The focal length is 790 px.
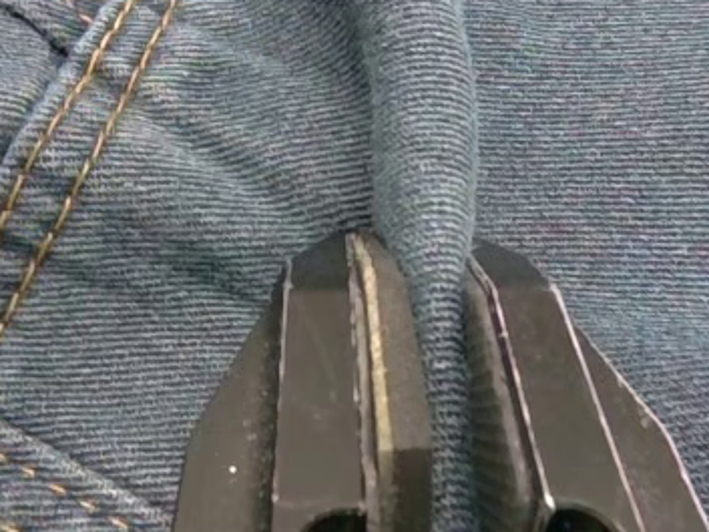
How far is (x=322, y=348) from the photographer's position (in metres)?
0.07

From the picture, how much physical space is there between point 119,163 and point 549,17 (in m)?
0.07

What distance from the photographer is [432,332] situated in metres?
0.08

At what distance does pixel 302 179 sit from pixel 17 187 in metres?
0.03

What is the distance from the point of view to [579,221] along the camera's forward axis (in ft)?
0.33

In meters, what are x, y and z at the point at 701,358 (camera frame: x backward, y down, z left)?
(-0.090, 0.011, -0.040)

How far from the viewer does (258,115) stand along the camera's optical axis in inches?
4.06

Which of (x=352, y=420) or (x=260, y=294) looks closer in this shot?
(x=352, y=420)

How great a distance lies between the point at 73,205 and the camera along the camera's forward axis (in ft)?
0.31

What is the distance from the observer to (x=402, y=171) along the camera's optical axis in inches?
3.48

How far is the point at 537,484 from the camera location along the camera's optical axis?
0.06 meters

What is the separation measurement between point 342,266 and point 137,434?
32mm

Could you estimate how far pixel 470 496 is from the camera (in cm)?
7.4

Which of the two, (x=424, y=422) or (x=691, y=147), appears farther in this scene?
(x=691, y=147)

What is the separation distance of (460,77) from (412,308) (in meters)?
0.03

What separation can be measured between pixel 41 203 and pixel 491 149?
0.191 ft

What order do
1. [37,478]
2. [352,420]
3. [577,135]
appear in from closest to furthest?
[352,420], [37,478], [577,135]

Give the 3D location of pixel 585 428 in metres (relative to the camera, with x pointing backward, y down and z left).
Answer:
(-0.065, 0.013, -0.019)

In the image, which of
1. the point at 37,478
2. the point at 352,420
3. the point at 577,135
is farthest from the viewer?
the point at 577,135

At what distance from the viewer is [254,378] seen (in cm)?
7.0

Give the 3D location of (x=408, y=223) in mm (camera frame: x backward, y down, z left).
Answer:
(-85, -5, -6)

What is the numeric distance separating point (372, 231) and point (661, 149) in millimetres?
43
